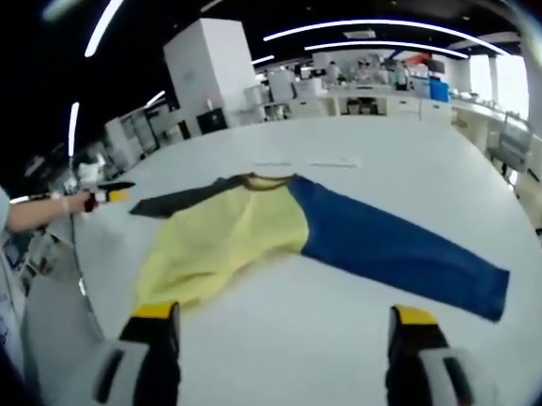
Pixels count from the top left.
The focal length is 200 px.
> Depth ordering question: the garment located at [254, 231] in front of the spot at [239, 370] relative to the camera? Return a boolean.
false
